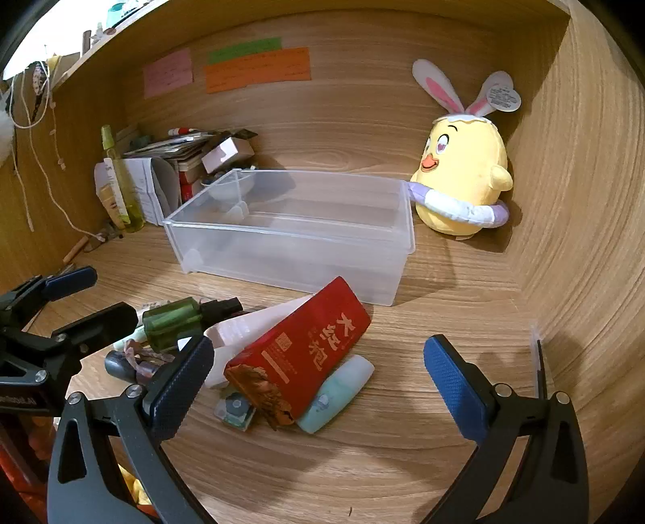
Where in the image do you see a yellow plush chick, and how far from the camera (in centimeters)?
(460, 177), 25.0 centimeters

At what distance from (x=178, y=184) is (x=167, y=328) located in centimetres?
30.7

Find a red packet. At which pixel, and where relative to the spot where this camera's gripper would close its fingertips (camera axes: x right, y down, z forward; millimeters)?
(306, 351), offset (-9, 21, 35)

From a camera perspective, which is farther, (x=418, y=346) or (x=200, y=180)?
(x=200, y=180)

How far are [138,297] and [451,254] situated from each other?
411mm

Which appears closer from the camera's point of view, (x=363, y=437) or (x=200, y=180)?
(x=363, y=437)

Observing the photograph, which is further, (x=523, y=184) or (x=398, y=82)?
(x=398, y=82)

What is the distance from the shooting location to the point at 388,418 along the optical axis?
0.154 metres

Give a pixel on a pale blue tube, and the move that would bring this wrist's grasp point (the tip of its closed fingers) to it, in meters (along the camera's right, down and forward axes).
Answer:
(339, 395), offset (0.013, 0.054, 0.029)

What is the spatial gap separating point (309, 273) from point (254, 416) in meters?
0.137

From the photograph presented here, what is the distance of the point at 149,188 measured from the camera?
335 mm

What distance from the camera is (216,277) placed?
280 millimetres

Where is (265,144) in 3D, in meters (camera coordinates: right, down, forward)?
(-0.099, -0.232, 0.421)

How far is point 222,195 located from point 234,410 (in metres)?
0.285

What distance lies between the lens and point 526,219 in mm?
235

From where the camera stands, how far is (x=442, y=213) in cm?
25.9

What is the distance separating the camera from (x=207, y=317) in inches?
7.92

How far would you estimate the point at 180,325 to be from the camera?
184mm

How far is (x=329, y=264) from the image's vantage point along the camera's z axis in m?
0.220

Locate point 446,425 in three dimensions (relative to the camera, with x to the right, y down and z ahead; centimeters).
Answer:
(9.7, 12.0, 14.2)
